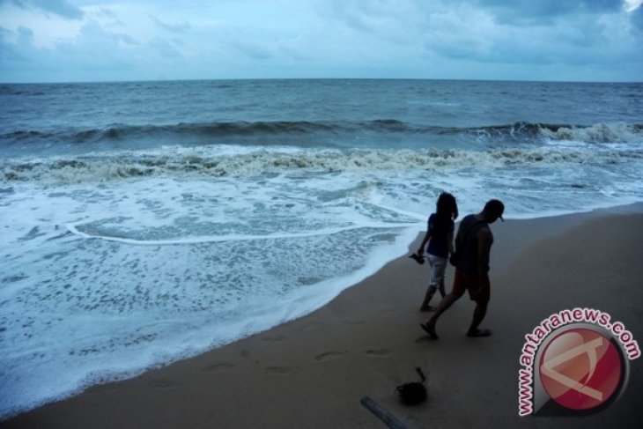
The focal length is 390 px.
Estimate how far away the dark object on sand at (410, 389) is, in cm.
328.5
